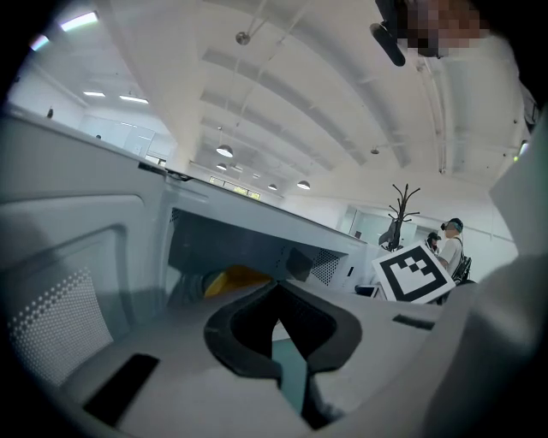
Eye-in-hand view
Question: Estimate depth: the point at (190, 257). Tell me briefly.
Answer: Looks like 0.30 m.

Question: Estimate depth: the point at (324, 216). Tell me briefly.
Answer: Looks like 5.35 m.

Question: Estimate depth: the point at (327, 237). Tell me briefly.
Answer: Looks like 0.19 m.

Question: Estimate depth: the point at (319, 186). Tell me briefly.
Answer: Looks like 5.37 m.

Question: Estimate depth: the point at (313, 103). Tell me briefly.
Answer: Looks like 2.46 m.

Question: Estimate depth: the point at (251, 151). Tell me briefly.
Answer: Looks like 5.02 m.

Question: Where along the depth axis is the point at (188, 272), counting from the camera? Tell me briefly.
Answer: Depth: 0.25 m.

